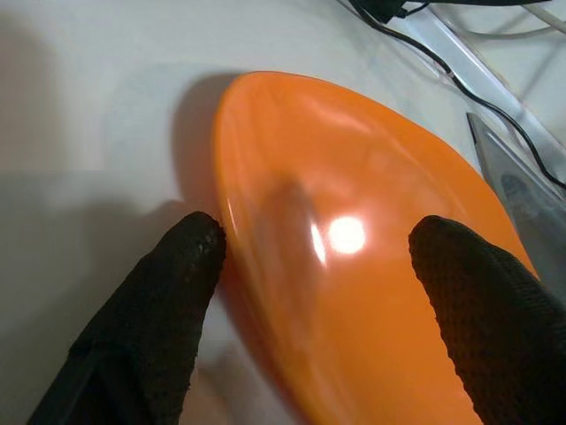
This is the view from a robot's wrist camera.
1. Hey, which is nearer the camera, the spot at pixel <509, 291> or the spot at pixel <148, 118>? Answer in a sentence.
I'd say the spot at pixel <509, 291>.
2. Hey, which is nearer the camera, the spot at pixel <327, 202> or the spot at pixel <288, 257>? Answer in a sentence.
I'd say the spot at pixel <288, 257>.
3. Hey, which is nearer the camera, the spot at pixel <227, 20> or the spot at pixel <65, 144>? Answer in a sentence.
I'd say the spot at pixel <65, 144>.
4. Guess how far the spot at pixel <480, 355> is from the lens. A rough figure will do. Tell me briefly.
Around 7 cm.
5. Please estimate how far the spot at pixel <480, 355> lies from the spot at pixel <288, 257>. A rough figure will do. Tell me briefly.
Around 7 cm.
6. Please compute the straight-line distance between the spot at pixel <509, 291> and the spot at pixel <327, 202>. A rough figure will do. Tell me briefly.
Estimated: 10 cm.
